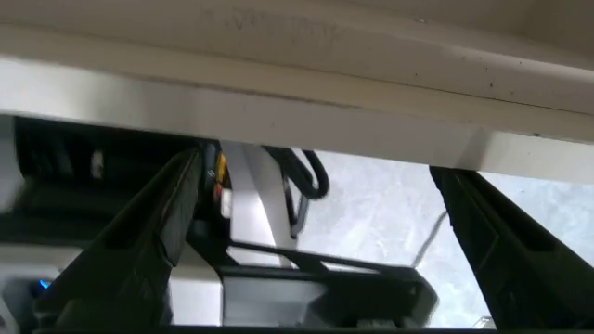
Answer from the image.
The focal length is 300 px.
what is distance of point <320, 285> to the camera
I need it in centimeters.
29.4 cm
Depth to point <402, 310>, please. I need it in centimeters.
30.0 cm
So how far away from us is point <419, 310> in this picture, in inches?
11.9 in
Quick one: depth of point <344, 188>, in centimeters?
82.2 cm
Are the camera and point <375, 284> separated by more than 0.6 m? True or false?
False
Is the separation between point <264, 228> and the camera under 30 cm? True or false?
False
